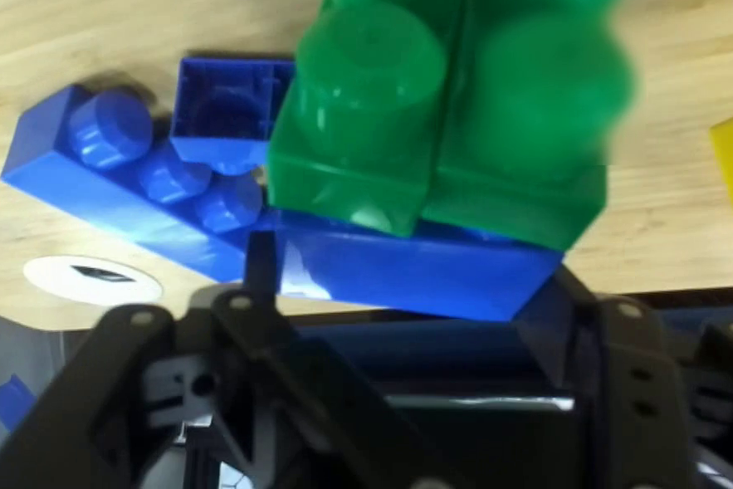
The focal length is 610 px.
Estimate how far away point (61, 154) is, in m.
0.22
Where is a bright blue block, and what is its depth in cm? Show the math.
Position in the image: (232, 89)
Opposite edges: (222, 173), (238, 59)
Size in the image = sqrt((238 - 222)**2 + (173 - 59)**2) = 115 px
Real size ~ 4.1 cm
Depth = focal length * real size / size in the image = 610 * 4.1 / 115 = 21.7 cm
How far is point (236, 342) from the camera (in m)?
0.11
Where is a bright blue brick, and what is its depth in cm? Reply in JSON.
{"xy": [88, 163], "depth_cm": 22.3}
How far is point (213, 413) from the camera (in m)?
0.12
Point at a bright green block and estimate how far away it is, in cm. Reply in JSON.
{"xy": [531, 118], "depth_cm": 10.2}
